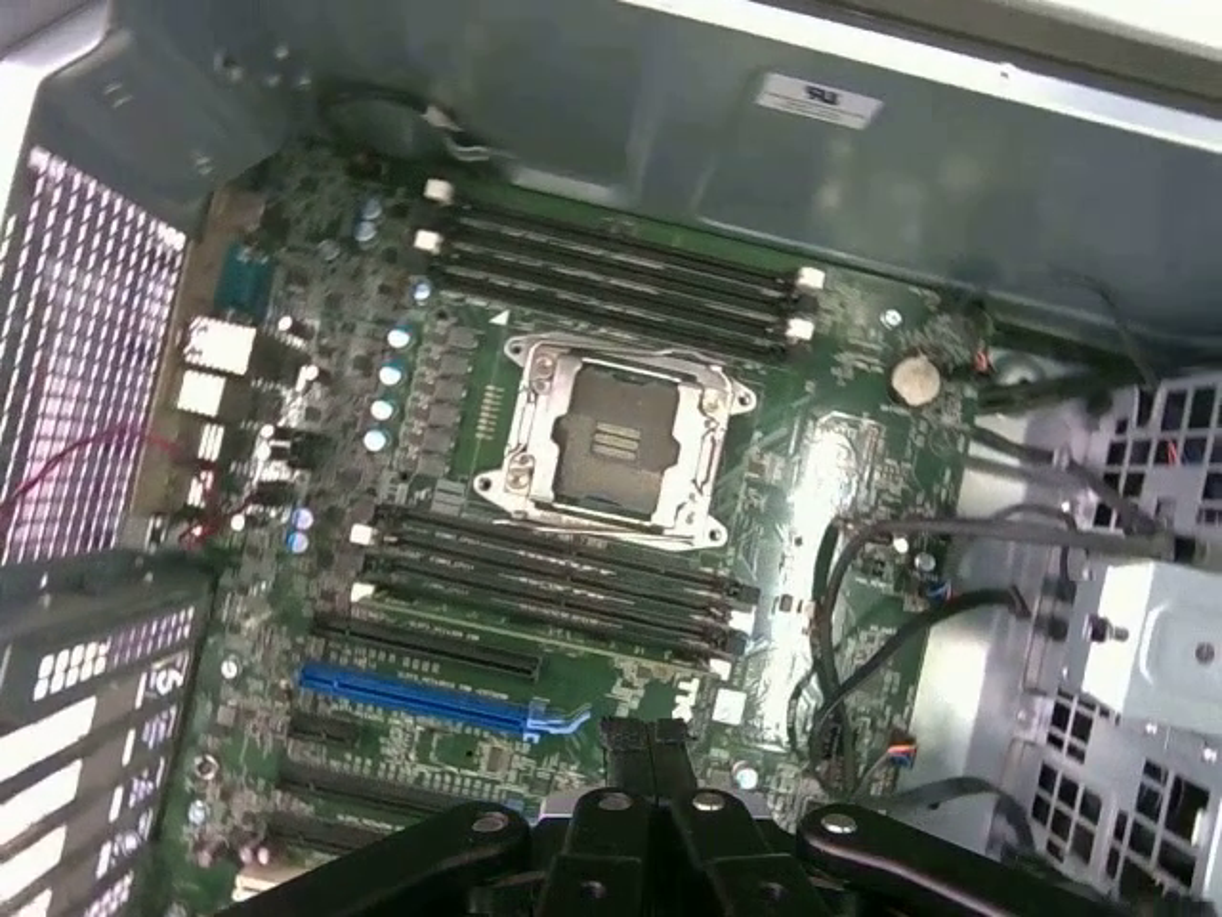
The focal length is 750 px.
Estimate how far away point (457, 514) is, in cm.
30.4
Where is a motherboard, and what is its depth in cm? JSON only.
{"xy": [537, 467], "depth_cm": 29.8}
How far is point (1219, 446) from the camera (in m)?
0.271
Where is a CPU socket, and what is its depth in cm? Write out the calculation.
Position in the image: (613, 449)
Edge pixels: (514, 419), (718, 462)
Span in pixels = √((718 - 514)² + (462 - 419)²) = 208 px
Real span ≈ 8.4 cm
Distance = focal length · real span / span in pixels = 750 · 8.4 / 208 = 30.3 cm
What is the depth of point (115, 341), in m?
0.238
